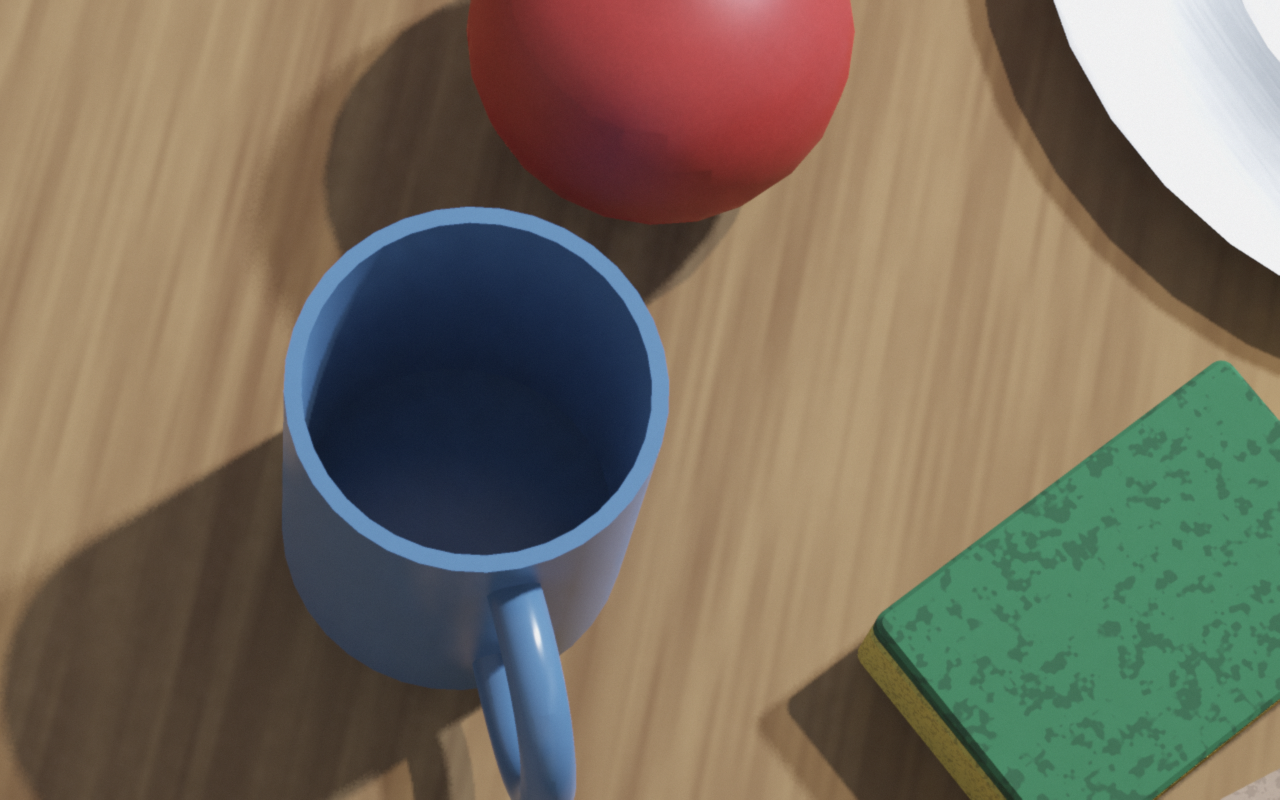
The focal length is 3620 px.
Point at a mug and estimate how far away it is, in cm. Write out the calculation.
Pixel: (471, 450)
Endpoints: (283, 448), (631, 534)
Span in pixels = √((631 − 283)² + (534 − 448)²) = 358 px
Actual span ≈ 6.5 cm
Depth = focal length × actual span / span in pixels = 3620 × 6.5 / 358 = 65.7 cm
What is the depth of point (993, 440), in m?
0.73
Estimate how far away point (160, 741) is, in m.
0.69
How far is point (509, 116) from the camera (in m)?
0.69
